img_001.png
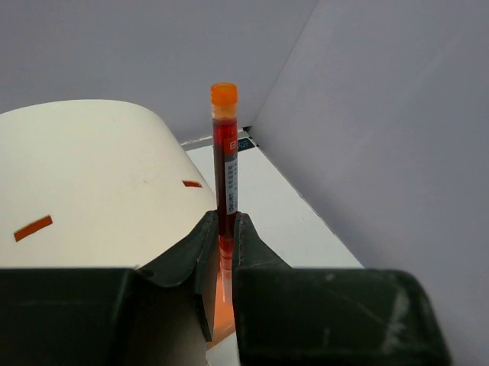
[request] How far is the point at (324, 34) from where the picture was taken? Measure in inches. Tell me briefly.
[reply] The depth is 22.6in.
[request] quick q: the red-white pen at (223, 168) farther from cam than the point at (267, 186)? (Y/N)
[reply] N
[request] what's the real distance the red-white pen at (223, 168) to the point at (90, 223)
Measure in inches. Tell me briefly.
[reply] Straight line: 4.5in.
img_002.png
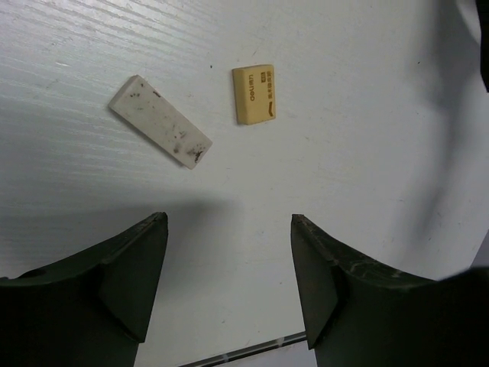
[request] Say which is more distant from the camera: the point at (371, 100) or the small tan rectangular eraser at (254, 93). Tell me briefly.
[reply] It would be the point at (371, 100).
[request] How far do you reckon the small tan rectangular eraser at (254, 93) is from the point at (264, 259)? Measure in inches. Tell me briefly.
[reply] Somewhere around 5.3in.
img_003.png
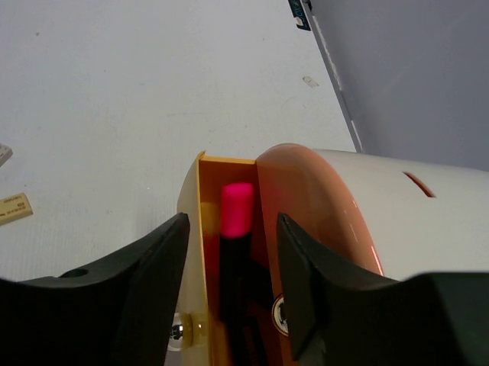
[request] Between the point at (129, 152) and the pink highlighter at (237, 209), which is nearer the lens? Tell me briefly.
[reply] The pink highlighter at (237, 209), by the look of it.
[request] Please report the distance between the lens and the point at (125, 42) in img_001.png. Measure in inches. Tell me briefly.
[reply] Approximately 15.9in.
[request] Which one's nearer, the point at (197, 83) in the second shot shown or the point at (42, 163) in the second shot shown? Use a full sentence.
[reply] That would be the point at (42, 163) in the second shot shown.
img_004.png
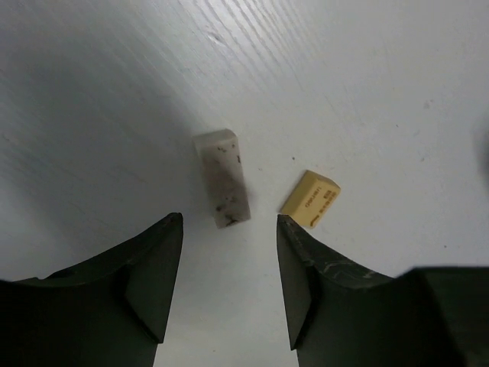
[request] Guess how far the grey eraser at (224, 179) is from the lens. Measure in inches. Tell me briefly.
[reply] It's 6.0in away.
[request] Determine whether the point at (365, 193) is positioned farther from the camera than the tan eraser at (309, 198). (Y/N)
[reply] Y
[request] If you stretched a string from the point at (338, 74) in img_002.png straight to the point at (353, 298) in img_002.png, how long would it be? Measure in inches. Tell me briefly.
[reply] 7.6in
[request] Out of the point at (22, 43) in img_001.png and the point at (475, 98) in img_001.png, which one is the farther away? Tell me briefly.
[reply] The point at (475, 98) in img_001.png, I'd say.
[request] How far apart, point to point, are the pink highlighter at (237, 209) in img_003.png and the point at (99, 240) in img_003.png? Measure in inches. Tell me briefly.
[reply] My estimate is 7.9in.
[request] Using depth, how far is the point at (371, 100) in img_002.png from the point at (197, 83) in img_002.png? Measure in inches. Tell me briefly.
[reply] Just about 6.3in.
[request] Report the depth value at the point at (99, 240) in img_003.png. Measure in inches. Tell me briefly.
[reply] 12.7in from the camera.
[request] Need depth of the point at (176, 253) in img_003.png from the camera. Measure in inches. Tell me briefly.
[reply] 4.7in, roughly.
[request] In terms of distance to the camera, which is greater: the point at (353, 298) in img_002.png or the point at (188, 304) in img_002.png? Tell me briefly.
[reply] The point at (188, 304) in img_002.png is the farther one.
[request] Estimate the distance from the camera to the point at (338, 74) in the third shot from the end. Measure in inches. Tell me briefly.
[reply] It's 8.7in away.
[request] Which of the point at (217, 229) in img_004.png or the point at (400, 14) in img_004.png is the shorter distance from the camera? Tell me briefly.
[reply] The point at (400, 14) in img_004.png sits closer.
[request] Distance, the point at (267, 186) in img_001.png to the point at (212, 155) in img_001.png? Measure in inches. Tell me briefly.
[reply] Around 5.4in, point to point.
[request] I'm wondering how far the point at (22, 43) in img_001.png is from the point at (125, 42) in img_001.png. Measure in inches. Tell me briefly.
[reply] roughly 4.7in
